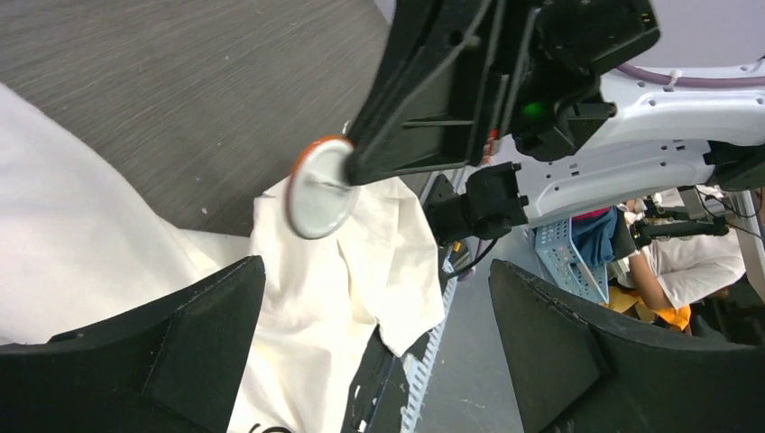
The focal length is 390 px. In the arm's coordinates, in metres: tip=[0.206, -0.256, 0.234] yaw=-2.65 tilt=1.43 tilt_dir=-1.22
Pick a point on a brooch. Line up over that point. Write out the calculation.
Brooch: pixel (317, 188)
Where the gripper would land: (167, 342)
Offset right in the picture ≈ -0.023 m (measured parallel to the ground, though from here the point appears right of the landing spot)
Offset up in the picture ≈ 0.028 m
Picture right, in the arm's axes = (cos(yaw), sin(yaw)) = (cos(-2.65), sin(-2.65)) = (-0.882, -0.472)
Picture up, in the arm's axes = (-sin(yaw), cos(yaw)) = (0.472, -0.882)
Move = offset right × picture right + offset up × picture up = -0.023 × (-0.882, -0.472) + 0.028 × (0.472, -0.882) = (0.034, -0.014) m
New position = tip + move = (0.206, -0.256) + (0.034, -0.014) = (0.240, -0.270) m
Distance to move = √(0.034² + (-0.014)²) = 0.037 m
Lined up to begin with (within 0.02 m)? 0.037 ≥ 0.02, so no
